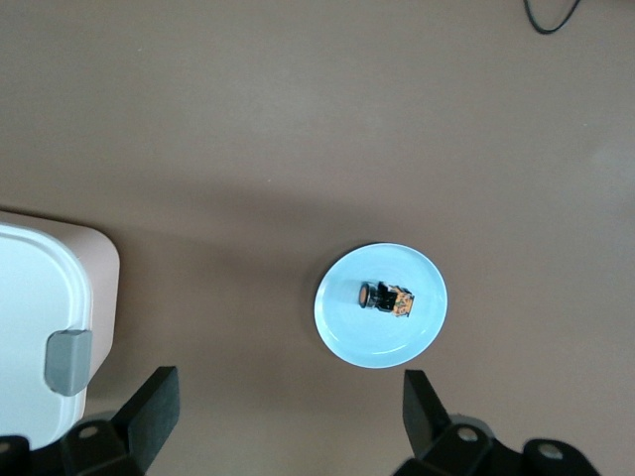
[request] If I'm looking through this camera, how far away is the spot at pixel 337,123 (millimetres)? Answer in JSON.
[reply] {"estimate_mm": 484}
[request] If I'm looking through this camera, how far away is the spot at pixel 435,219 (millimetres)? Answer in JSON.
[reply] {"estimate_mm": 523}
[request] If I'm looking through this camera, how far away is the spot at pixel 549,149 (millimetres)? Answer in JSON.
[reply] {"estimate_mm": 512}
